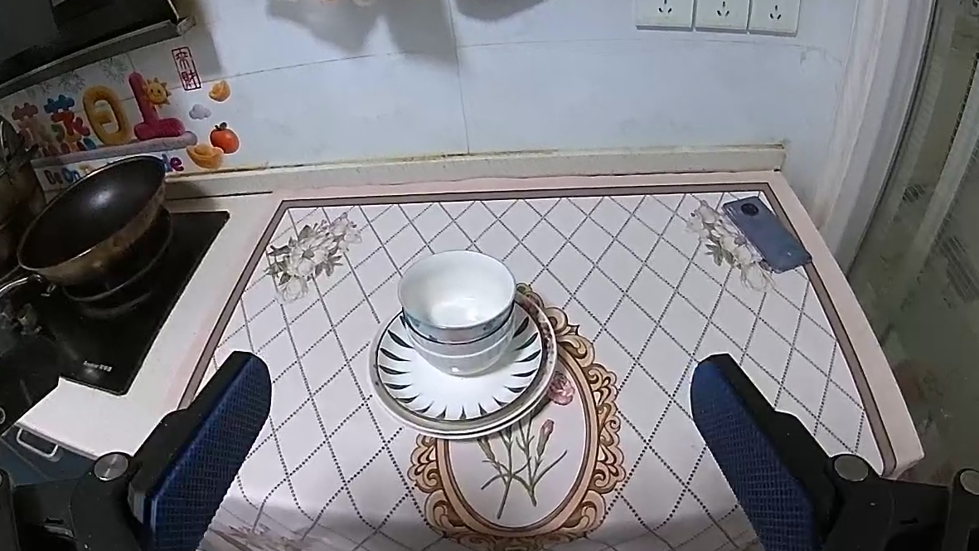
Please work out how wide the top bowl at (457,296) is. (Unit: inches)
about 4.5 inches
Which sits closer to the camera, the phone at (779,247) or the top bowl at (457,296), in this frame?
the top bowl
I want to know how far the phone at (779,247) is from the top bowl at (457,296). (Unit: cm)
about 46.1 centimeters
